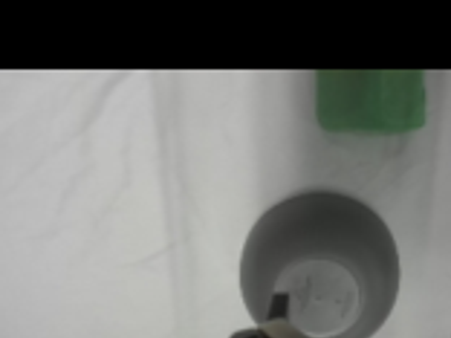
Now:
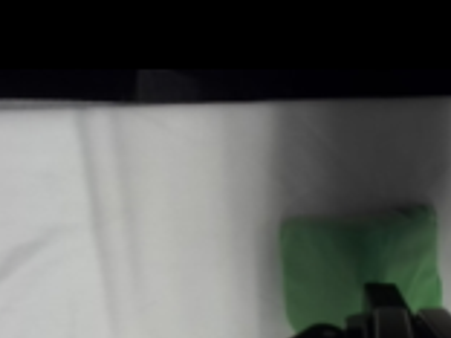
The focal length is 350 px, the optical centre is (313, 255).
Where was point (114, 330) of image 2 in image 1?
[196, 125]
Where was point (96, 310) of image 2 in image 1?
[185, 108]
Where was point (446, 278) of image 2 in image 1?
[428, 93]
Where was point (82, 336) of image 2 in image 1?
[173, 128]
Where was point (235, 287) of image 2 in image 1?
[282, 94]
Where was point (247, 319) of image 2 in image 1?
[288, 119]
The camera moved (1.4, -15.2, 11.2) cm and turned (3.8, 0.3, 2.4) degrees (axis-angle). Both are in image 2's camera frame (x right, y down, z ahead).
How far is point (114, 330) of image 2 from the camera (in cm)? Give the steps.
Match in image 1: (196, 125)
Lens distortion: small
With the camera's turn undone = (196, 125) rotated by (-3.8, -0.3, -2.4) degrees = (192, 156)
Shift in y = 156 − 330 = -174 px
Pixels from centre = 156 − 255 = -99 px
Depth = (focal length × move down − pixels from centre × move ahead) ÷ shift = (350 × (-15.2) − (-99) × 11.2) ÷ (-174) = (-5320 − (-1108.8)) ÷ (-174) = -4211.2 ÷ (-174) = 24.2 cm
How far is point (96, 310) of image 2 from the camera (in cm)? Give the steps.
Match in image 1: (185, 108)
Lens distortion: small
With the camera's turn undone = (185, 108) rotated by (-3.8, -0.3, -2.4) degrees = (181, 140)
Shift in y = 140 − 310 = -170 px
Pixels from centre = 140 − 255 = -115 px
Depth = (focal length × move down − pixels from centre × move ahead) ÷ shift = (350 × (-15.2) − (-115) × 11.2) ÷ (-170) = (-5320 − (-1288)) ÷ (-170) = -4032 ÷ (-170) = 23.7 cm
